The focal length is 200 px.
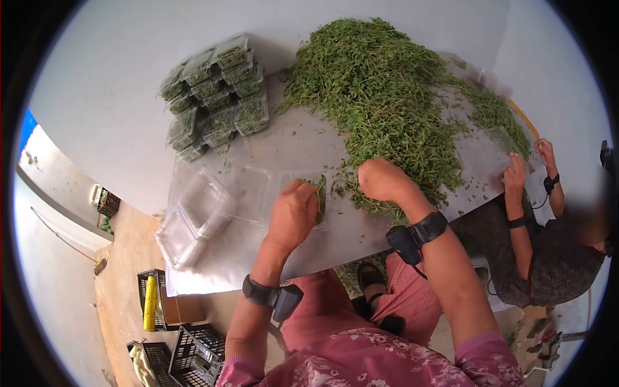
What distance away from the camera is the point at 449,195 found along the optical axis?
39.6 cm

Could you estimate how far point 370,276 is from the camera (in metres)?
0.645

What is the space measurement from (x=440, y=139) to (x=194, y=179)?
2.127 feet

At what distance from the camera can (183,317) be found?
0.880 metres

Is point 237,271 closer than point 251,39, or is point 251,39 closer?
point 237,271

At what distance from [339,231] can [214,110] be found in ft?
1.891

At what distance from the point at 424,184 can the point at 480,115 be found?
0.472 metres

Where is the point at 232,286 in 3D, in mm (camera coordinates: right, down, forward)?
(-188, 194, 383)

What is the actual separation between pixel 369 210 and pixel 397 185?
5.13 inches

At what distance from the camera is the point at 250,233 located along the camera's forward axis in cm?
43.4

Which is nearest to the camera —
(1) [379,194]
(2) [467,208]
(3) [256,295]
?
(3) [256,295]

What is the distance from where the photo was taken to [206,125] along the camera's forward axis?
0.549m

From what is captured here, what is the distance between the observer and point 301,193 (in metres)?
0.312

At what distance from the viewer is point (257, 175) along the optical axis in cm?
49.3

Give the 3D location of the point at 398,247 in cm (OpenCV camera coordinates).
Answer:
(12.7, 7.4, 28.4)

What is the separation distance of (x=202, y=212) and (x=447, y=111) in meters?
0.812

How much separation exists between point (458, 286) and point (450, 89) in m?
0.764

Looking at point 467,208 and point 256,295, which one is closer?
point 256,295

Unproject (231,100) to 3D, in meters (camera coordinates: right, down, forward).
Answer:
(-0.291, -0.339, 0.574)

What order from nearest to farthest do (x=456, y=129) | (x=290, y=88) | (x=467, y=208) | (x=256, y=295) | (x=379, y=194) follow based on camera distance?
(x=256, y=295), (x=379, y=194), (x=467, y=208), (x=456, y=129), (x=290, y=88)

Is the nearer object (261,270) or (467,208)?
(261,270)

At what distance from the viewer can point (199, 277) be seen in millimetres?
393

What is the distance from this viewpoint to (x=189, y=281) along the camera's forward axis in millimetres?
390
